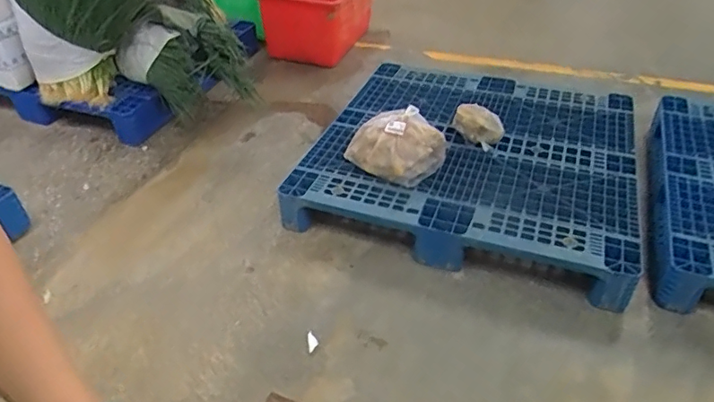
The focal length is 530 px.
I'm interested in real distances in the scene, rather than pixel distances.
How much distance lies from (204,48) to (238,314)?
3.804ft

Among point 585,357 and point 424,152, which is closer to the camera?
point 585,357

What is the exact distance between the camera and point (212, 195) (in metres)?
2.002

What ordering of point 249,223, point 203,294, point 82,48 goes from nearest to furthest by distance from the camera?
point 203,294
point 249,223
point 82,48

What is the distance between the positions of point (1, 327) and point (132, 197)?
1.745m

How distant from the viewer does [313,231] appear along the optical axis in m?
1.800

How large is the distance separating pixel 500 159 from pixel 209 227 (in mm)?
1055

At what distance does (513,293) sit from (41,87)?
6.731ft

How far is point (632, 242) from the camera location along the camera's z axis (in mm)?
1526

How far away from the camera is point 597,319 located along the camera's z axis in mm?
1495

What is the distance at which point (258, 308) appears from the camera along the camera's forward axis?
1533mm

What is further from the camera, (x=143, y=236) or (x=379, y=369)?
(x=143, y=236)

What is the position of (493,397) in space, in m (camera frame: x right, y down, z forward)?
(0.340, 0.490, 1.320)

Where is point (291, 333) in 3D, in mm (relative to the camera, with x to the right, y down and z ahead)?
(-182, 364, 1461)

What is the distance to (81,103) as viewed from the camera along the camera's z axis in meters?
2.161

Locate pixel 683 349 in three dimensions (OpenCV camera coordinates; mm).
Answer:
(878, 400, 1428)

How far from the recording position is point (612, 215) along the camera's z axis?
63.29 inches

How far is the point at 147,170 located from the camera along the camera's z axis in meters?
2.119

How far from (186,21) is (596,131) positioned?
1.687 metres

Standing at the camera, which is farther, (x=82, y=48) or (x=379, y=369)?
(x=82, y=48)

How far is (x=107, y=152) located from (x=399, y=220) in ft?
4.285

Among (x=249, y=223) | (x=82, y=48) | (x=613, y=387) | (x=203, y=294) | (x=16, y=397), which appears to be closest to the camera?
(x=16, y=397)

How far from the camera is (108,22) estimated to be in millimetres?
2266
